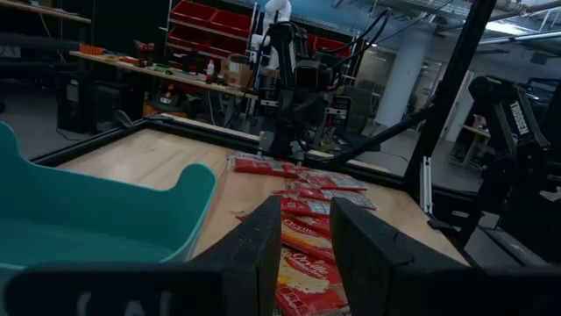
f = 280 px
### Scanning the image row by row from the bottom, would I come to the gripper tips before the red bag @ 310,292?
No

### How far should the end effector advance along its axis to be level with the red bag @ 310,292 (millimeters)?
123 mm

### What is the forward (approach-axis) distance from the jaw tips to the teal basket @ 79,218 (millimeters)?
183 mm

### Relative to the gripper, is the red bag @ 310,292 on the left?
No

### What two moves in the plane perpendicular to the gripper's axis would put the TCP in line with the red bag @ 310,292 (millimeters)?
Right by 18 mm, down by 164 mm

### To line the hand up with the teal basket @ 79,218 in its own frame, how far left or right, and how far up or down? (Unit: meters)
Left by 0.244 m, down by 0.116 m

